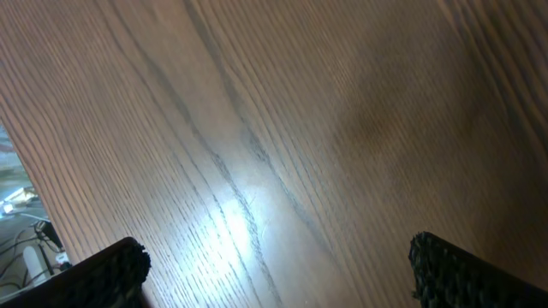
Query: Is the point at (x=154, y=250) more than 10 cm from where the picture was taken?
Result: yes
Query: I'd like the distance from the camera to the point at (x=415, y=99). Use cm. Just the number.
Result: 23.5
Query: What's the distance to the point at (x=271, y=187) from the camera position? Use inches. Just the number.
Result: 10.3
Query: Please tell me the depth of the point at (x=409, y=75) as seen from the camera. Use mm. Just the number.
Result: 235
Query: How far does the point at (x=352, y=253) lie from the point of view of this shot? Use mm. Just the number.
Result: 250
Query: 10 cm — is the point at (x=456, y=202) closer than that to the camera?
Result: no
